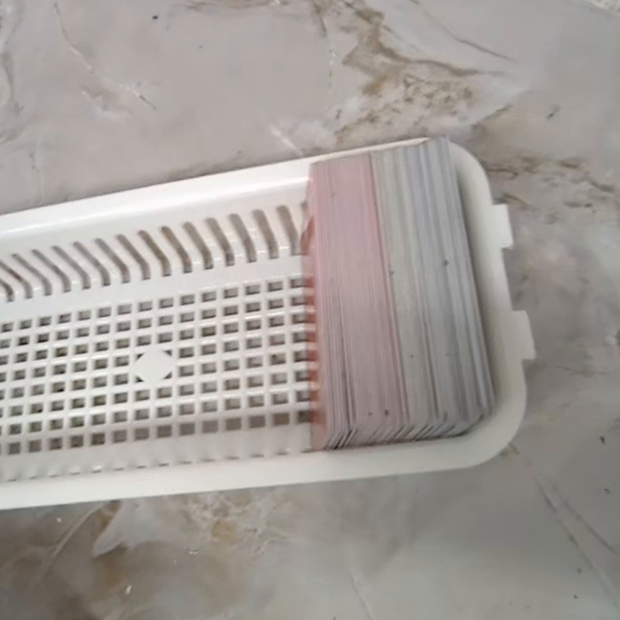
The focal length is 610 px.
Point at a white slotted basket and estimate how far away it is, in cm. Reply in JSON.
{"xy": [66, 354], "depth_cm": 26.7}
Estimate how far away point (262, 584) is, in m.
0.219
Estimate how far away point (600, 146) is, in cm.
24.0
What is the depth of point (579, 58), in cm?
25.4
